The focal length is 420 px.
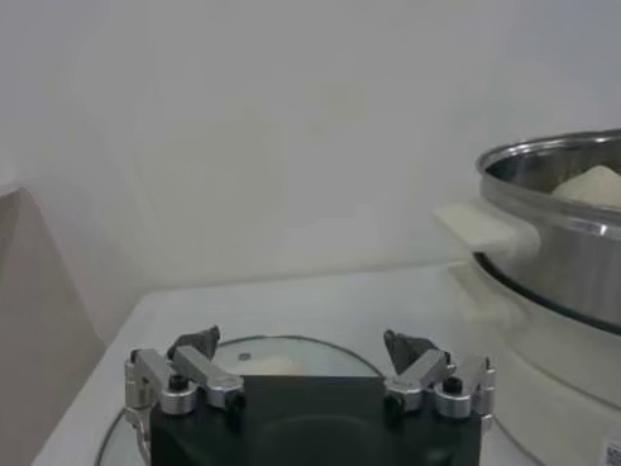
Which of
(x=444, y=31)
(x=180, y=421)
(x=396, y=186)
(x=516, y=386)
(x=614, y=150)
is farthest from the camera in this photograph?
(x=396, y=186)

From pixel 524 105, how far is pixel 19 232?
779 mm

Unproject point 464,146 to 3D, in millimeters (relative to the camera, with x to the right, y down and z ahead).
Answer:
(218, -123, 603)

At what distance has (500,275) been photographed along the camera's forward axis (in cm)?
31.0

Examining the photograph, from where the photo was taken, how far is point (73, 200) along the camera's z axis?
619 mm

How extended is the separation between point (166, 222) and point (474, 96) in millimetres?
482

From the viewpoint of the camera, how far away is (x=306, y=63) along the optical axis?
0.56 m

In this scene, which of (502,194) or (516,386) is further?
(516,386)

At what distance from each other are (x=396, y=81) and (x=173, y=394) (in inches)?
20.85

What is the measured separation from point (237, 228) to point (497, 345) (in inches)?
16.14

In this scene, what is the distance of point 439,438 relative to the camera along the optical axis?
13.1cm

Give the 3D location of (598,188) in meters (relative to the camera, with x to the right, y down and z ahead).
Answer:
(0.246, -0.038, 0.367)

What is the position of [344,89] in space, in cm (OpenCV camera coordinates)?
(4.6, -19.6, 57.2)

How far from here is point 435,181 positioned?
620mm

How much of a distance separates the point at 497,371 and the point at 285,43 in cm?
45.6

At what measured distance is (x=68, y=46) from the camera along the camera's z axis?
0.54 metres

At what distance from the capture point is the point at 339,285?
622mm

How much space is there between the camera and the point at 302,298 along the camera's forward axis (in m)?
0.60

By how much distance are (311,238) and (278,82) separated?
23.2 centimetres

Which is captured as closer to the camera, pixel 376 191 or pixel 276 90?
pixel 276 90

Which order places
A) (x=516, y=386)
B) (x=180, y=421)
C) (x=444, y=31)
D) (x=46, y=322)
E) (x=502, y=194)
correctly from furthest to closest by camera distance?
(x=46, y=322), (x=444, y=31), (x=516, y=386), (x=502, y=194), (x=180, y=421)

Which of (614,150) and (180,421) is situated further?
(614,150)

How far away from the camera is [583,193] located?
1.229ft
